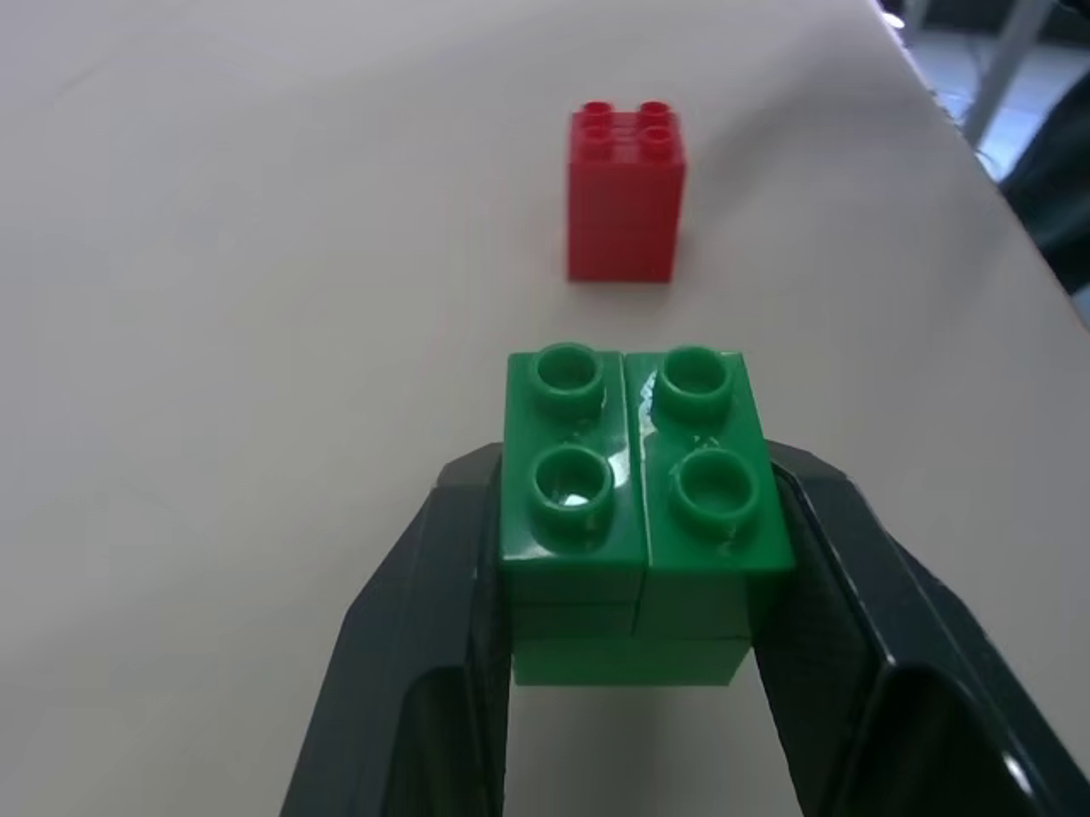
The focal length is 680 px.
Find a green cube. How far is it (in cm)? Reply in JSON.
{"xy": [573, 548], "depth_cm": 7.2}
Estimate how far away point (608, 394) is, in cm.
8.7
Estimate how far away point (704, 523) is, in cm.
7.1
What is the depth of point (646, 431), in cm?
8.3
